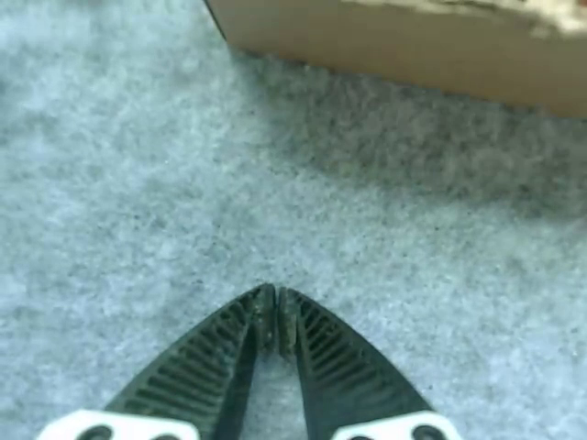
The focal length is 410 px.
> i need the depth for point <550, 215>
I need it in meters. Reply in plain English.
From the lens, point <550, 215> is about 0.118 meters away.
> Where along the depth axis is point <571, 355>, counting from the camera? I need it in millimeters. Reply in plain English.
Point <571, 355> appears at a camera distance of 119 millimeters.
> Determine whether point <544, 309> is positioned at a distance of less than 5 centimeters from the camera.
nope
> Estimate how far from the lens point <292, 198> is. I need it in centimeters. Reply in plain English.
Point <292, 198> is at a depth of 11.9 centimeters.
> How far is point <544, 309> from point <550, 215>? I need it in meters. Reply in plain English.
The straight-line distance between point <544, 309> and point <550, 215> is 0.027 meters.
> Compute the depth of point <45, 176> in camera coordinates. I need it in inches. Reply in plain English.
Along the camera's viewing axis, point <45, 176> is 4.7 inches out.
